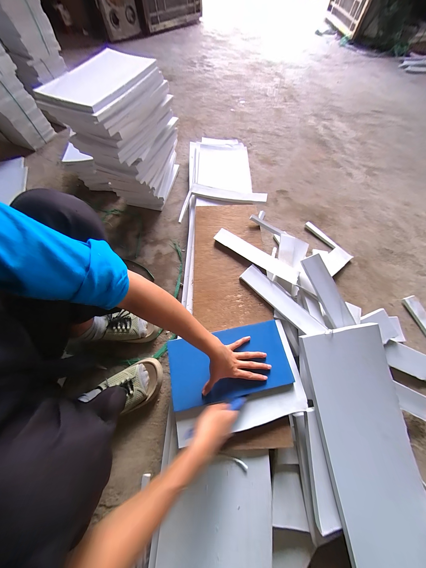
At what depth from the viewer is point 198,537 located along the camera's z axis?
35.3 centimetres

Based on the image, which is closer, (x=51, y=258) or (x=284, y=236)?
(x=51, y=258)

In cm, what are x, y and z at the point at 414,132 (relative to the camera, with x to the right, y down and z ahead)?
(120.9, -90.6, 108.3)

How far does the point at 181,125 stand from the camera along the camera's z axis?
100.4 centimetres

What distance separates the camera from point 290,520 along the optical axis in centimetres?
38.5

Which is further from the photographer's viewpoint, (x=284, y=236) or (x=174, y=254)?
(x=174, y=254)

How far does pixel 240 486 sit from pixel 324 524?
0.578 feet

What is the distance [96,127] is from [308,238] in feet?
2.471

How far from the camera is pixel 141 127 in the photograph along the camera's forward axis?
495 millimetres

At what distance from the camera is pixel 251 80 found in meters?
1.318

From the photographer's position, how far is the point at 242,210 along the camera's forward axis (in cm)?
65.0

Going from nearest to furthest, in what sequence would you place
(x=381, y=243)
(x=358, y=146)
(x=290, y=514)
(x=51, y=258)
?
1. (x=51, y=258)
2. (x=290, y=514)
3. (x=381, y=243)
4. (x=358, y=146)

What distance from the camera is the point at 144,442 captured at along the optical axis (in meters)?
0.457

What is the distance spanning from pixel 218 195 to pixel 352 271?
0.578m

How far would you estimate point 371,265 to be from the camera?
0.691 m

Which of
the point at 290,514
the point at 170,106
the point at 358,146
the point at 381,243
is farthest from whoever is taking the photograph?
the point at 358,146

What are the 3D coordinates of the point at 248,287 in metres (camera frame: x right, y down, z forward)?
(0.107, 0.010, 0.541)

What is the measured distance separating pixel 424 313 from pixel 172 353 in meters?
0.809

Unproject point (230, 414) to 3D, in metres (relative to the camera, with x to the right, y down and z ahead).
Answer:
(0.035, 0.256, 0.355)

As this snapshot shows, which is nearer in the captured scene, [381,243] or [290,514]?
[290,514]

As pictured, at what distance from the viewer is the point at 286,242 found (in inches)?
23.54

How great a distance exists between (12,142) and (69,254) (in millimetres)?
1262

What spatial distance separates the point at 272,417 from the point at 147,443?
320 millimetres
